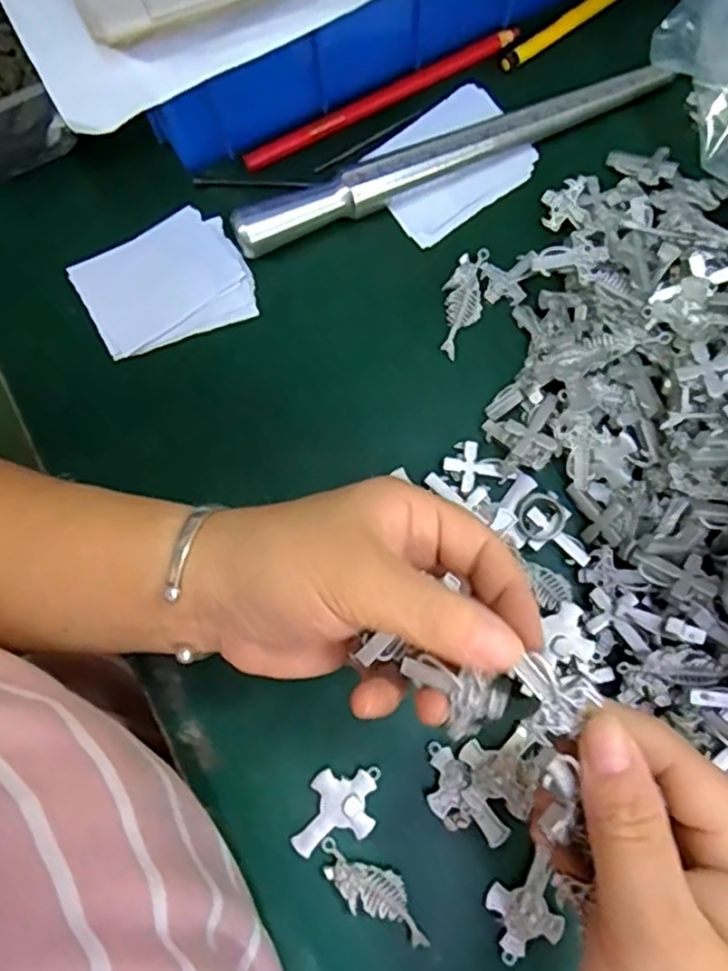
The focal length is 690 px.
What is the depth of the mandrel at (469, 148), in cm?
34.9
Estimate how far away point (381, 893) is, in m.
0.284
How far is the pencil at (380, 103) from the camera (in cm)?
36.2
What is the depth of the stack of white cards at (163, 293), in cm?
34.7
